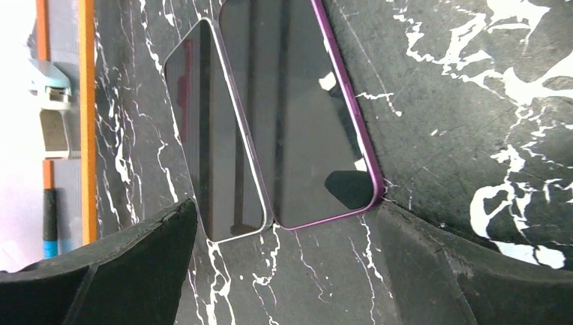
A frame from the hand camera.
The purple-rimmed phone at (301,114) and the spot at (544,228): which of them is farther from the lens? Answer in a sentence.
Between the purple-rimmed phone at (301,114) and the spot at (544,228), the more distant from the lens is the purple-rimmed phone at (301,114).
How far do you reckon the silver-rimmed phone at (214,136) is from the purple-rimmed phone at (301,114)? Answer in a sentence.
The segment joining the silver-rimmed phone at (214,136) and the purple-rimmed phone at (301,114) has a length of 0.080 m.
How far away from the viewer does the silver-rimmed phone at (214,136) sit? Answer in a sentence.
The picture puts the silver-rimmed phone at (214,136) at a depth of 0.232 m.
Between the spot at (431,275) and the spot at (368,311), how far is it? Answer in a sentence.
From the spot at (368,311) to the spot at (431,275) it is 0.079 m.
